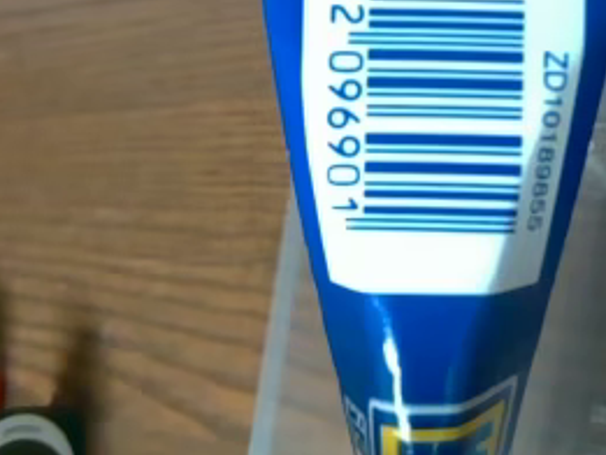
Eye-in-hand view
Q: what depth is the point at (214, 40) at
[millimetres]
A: Maybe 345 millimetres.
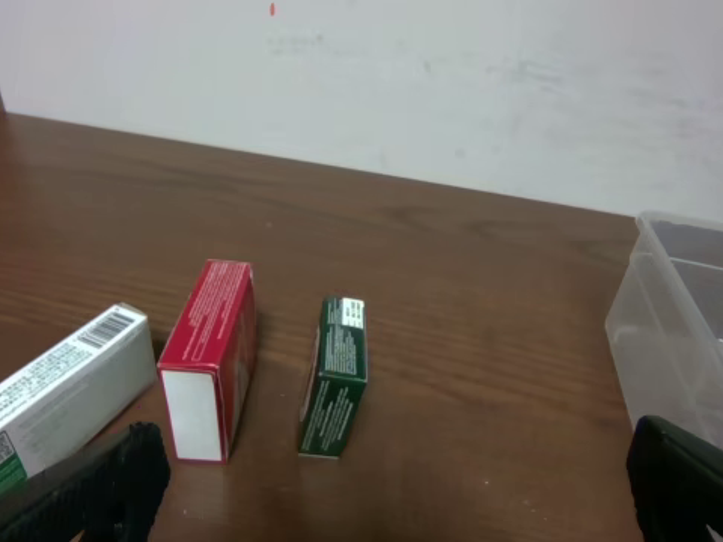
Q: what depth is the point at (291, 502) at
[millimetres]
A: Maybe 249 millimetres.
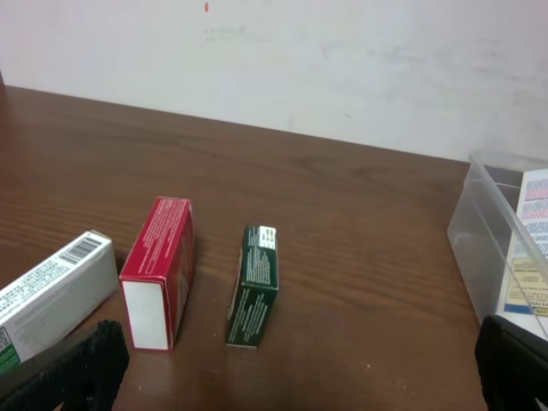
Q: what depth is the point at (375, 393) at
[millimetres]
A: Maybe 251 millimetres.
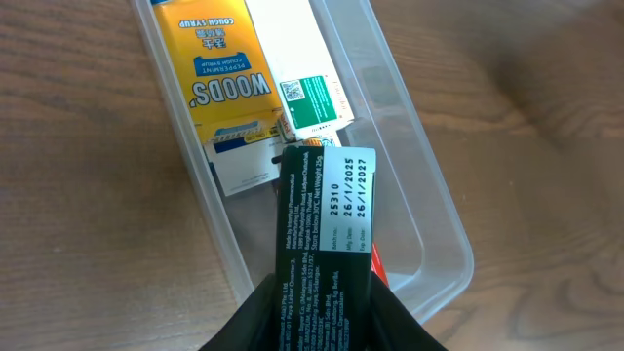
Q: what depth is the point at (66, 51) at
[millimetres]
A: Maybe 212 millimetres.
